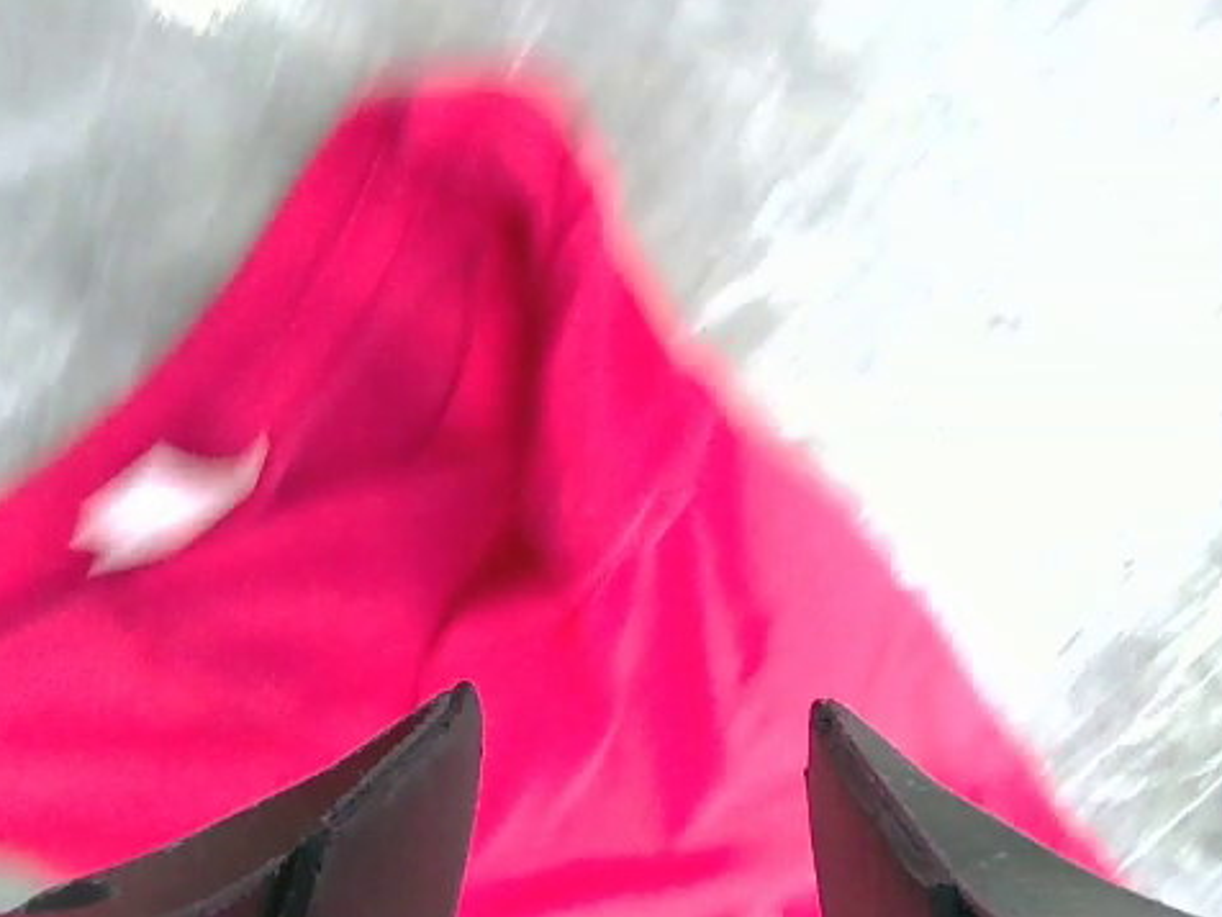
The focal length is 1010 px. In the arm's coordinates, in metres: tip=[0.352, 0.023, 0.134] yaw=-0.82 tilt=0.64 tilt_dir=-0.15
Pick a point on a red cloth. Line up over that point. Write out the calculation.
Red cloth: pixel (507, 499)
Going straight down, the gripper lands at: (412, 463)
Gap right in the picture ~ 0.022 m
Gap up in the picture ~ -0.012 m
Picture right, in the arm's axes = (cos(yaw), sin(yaw)) = (cos(-0.82), sin(-0.82)) = (0.682, -0.731)
Picture up, in the arm's axes = (-sin(yaw), cos(yaw)) = (0.731, 0.682)
Move = gap right * picture right + gap up * picture up = 0.022 * (0.682, -0.731) + (-0.012) * (0.731, 0.682) = (0.006, -0.024) m
Target = tip + move = (0.352, 0.023) + (0.006, -0.024) = (0.358, -0.001) m
Distance to move = sqrt(0.006**2 + (-0.024)**2) = 0.025 m
Lined up to begin with (within 0.02 m)? 0.025 >= 0.02, so no
